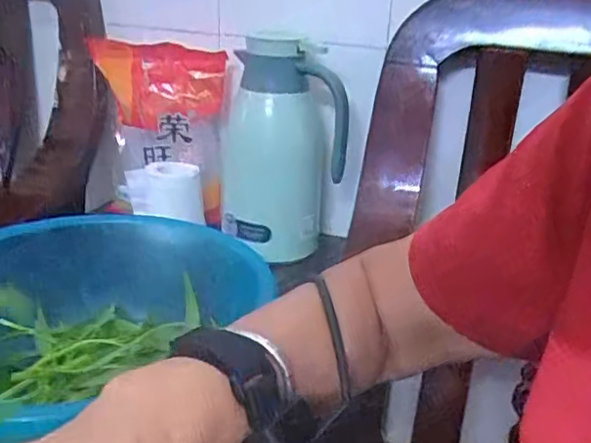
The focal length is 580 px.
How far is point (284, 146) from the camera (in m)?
0.746
